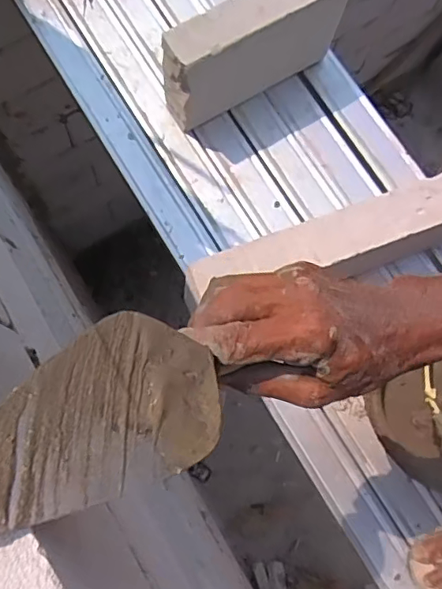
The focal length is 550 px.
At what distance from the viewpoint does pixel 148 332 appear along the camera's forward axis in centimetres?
29.9

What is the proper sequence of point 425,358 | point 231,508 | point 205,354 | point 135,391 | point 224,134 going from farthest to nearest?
point 231,508 > point 224,134 > point 425,358 > point 205,354 > point 135,391

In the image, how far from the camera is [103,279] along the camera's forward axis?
9.060ft

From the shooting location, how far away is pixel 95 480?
9.78 inches

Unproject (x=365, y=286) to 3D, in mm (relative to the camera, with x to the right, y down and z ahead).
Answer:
(92, -5, 361)

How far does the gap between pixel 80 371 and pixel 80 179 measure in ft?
6.373

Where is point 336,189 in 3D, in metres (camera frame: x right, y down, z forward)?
(0.204, -0.186, 0.998)

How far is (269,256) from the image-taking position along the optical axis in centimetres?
75.7

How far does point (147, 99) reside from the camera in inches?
40.32

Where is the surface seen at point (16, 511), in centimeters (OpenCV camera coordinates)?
(-8.7, 9.2, 22.7)

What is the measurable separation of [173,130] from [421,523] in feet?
2.596

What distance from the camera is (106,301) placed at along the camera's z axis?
2.786 meters

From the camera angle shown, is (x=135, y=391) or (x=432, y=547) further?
(x=432, y=547)

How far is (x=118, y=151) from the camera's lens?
3.280ft

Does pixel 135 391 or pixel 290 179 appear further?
pixel 290 179

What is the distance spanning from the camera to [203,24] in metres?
0.835

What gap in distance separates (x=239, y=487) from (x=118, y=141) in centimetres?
212.4

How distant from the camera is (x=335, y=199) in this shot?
3.258 feet

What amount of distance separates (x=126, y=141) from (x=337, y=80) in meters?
0.417

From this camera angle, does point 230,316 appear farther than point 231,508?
No

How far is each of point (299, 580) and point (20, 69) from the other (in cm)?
232.7

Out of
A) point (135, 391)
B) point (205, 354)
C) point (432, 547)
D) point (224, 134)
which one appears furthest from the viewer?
point (224, 134)

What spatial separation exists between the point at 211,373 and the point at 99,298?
252.4 cm
